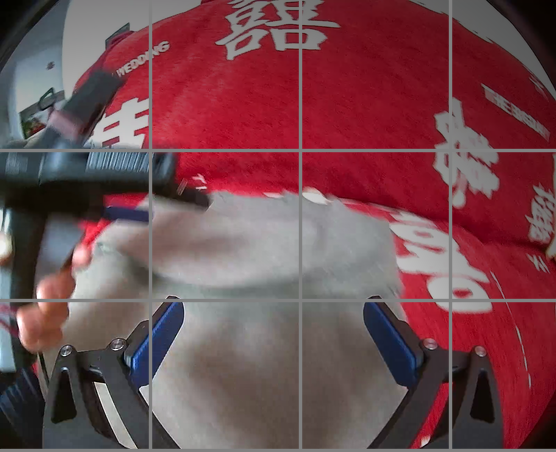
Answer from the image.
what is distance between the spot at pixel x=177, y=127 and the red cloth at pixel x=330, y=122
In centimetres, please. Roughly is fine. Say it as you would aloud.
Thirty-two centimetres.

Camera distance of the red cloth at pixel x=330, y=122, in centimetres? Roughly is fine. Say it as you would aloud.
Thirty-two centimetres.

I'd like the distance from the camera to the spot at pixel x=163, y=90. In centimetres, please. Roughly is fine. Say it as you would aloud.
Forty centimetres.

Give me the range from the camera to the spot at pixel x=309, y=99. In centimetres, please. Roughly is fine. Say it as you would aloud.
Thirty-one centimetres.

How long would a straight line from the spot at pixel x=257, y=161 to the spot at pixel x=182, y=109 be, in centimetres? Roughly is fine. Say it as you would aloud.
Twenty-three centimetres.

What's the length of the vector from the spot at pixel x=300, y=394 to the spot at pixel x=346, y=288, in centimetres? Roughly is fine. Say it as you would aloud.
Eleven centimetres.

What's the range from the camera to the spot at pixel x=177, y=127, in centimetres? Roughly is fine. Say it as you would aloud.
Forty centimetres.

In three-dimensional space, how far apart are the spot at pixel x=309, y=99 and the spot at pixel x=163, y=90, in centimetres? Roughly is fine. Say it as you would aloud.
Thirty-eight centimetres.

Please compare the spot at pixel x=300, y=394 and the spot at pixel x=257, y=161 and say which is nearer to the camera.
The spot at pixel x=300, y=394.

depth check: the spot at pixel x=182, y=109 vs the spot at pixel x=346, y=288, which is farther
The spot at pixel x=182, y=109.

